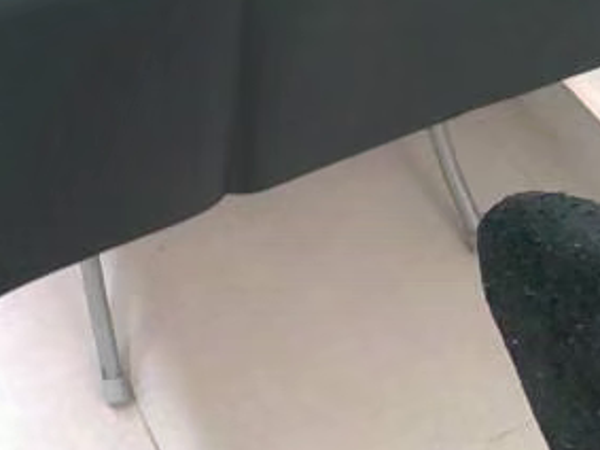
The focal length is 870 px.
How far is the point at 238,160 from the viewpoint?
39.5 centimetres

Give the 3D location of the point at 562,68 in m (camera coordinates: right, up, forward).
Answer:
(0.129, 0.079, 0.454)

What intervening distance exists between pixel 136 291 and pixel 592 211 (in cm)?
89.9

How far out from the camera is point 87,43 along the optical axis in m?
0.300

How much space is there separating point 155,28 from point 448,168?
821mm

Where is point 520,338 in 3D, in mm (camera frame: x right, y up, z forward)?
(23, -12, 99)

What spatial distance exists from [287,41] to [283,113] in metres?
0.041

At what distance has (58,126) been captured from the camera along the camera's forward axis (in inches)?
12.58

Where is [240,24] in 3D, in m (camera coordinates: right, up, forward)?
(-0.023, 0.077, 0.330)

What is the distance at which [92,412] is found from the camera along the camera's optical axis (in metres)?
0.892

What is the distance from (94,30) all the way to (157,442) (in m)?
0.665

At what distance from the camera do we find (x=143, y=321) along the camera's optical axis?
950 mm

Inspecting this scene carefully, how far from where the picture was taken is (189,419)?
0.910 m

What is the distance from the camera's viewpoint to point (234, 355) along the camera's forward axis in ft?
3.131

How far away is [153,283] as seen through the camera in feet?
3.195

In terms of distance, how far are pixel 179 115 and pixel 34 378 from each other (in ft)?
2.056

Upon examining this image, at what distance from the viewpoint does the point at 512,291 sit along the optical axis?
100 mm

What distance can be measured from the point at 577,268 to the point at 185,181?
0.995 feet
